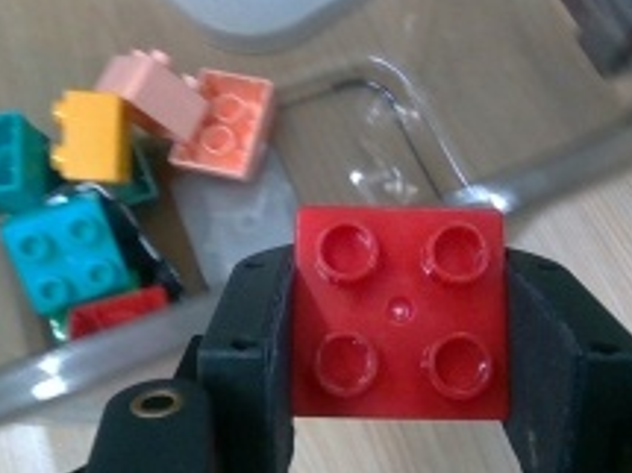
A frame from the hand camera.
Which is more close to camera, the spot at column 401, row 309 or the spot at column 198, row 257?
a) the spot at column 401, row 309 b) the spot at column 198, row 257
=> a)
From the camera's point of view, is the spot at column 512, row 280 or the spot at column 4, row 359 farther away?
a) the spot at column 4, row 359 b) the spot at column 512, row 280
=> a)
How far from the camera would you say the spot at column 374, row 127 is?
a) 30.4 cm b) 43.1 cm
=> a)
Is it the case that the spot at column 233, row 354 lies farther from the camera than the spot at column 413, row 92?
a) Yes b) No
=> b)
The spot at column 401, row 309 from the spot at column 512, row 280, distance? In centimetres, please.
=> 1.8 cm
